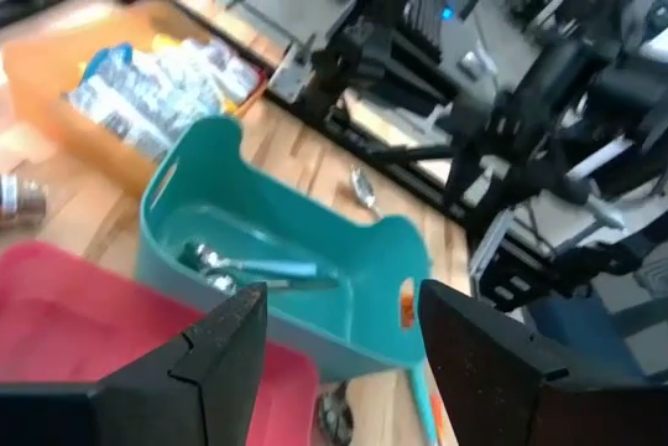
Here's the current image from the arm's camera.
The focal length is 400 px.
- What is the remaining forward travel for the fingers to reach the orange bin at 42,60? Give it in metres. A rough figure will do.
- 0.34 m
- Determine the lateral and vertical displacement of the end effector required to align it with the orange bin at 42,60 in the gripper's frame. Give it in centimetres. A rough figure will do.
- left by 28 cm and up by 8 cm
